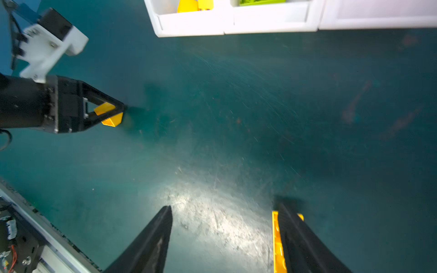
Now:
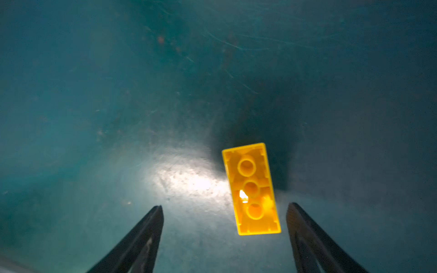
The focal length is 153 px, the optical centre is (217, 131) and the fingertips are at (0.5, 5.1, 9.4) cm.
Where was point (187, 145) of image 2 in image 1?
[241, 197]
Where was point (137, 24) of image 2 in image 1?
[224, 107]
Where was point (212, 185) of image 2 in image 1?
[254, 233]
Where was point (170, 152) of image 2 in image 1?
[228, 198]
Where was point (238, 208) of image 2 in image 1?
[276, 259]
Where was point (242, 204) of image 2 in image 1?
[279, 256]
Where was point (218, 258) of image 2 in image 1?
out of view
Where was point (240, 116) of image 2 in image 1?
[284, 187]
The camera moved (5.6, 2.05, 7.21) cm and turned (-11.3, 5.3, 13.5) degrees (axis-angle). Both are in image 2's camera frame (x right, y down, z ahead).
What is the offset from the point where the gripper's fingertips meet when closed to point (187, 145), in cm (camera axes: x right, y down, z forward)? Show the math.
Same point in image 1: (241, 197)
Lens distortion: small
Corrected for the turn = (241, 197) rotated by (11.3, -5.3, -13.5) degrees = (236, 158)
Shift in x = 236 - 187 = 49 px
Pixels from centre = 236 - 217 = 19 px
Depth = (focal length × move right - pixels from centre × move ahead) / shift = (153 × 5.6 - 19 × 7.21) / 49 = (856.8 - 136.99) / 49 = 719.81 / 49 = 14.7 cm
Right of the camera = (x - centre x) × depth / focal length = (187 - 217) × 14.7 / 153 = -2.9 cm
Down from the camera = (y - centre y) × depth / focal length = (145 - 131) × 14.7 / 153 = 1.3 cm
Offset = (right, down, depth) - fingertips = (-2.9, 1.3, 14.7) - (0.5, 5.1, 9.4) = (-3.4, -3.8, 5.3) cm
Between the fingers? no
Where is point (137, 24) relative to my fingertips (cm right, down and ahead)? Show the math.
Same point in image 1: (224, 107)
Lens distortion: small
Corrected for the turn = (224, 107) rotated by (11.3, -5.3, -13.5) degrees = (200, 76)
Shift in x = 200 - 137 = 63 px
Pixels from centre = 200 - 217 = -17 px
Depth = (focal length × move right - pixels from centre × move ahead) / shift = (153 × 5.6 - (-17) × 7.21) / 63 = (856.8 - (-122.57)) / 63 = 979.37 / 63 = 15.5 cm
Right of the camera ≈ -8.1 cm
Down from the camera ≈ -10.1 cm
Offset = (right, down, depth) - fingertips = (-8.1, -10.1, 15.5) - (0.5, 5.1, 9.4) = (-8.6, -15.2, 6.1) cm
Between the fingers? no
